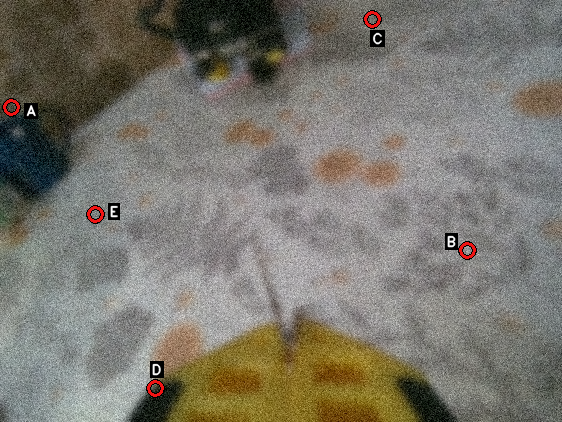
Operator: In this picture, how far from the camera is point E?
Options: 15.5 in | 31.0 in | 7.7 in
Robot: 15.5 in
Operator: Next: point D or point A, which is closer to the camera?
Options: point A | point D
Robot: point D
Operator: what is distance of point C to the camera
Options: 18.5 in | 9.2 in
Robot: 18.5 in
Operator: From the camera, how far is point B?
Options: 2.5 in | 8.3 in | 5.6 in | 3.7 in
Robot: 8.3 in
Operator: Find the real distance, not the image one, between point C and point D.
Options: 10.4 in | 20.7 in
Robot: 20.7 in
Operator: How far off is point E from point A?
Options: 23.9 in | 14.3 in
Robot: 14.3 in
